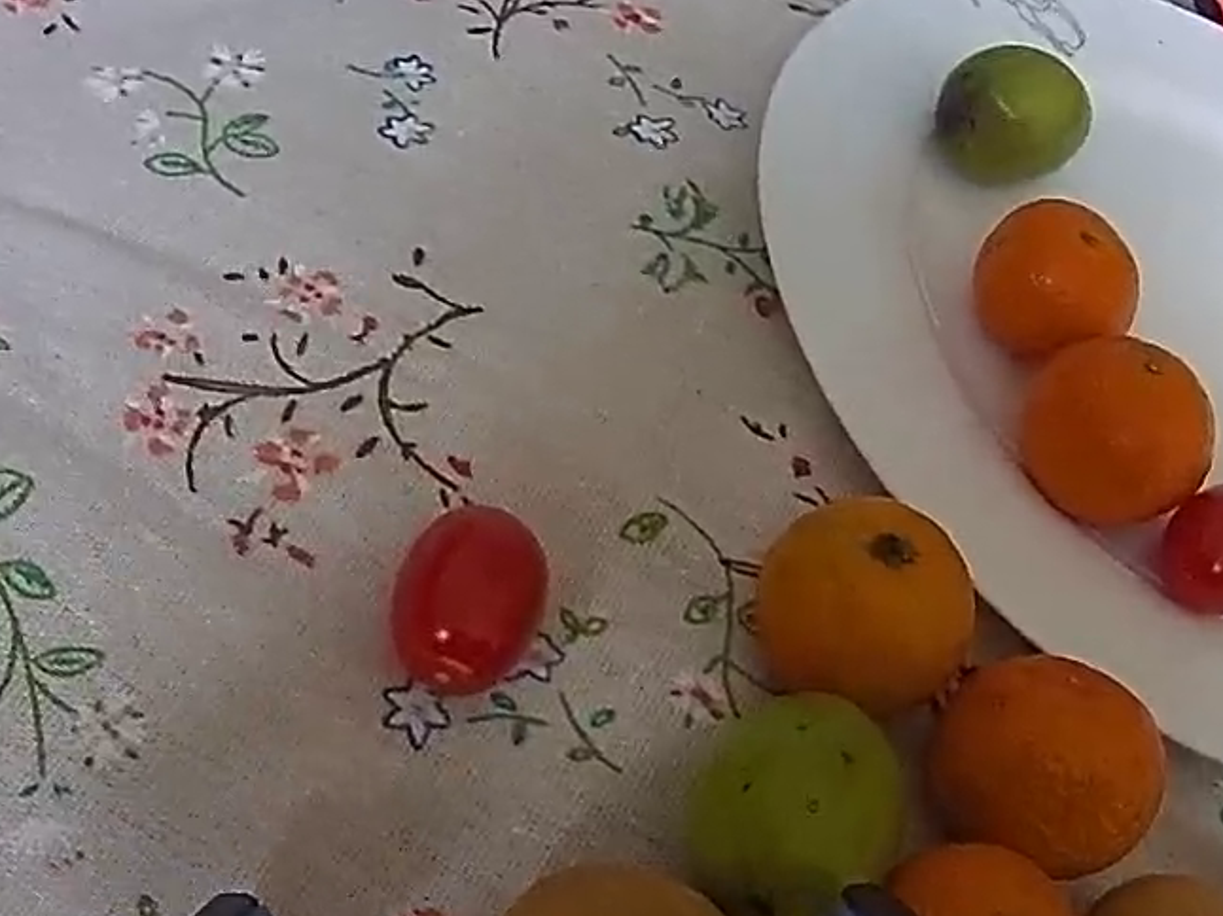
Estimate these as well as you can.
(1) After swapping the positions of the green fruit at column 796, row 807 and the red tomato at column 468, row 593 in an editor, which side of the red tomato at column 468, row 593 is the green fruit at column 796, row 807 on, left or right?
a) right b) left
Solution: b
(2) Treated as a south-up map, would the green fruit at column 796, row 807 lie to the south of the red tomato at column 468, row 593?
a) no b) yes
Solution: a
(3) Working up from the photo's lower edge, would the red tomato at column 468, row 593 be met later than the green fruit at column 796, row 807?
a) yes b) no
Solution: a
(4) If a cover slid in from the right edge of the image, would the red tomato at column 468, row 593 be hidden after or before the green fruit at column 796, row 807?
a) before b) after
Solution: b
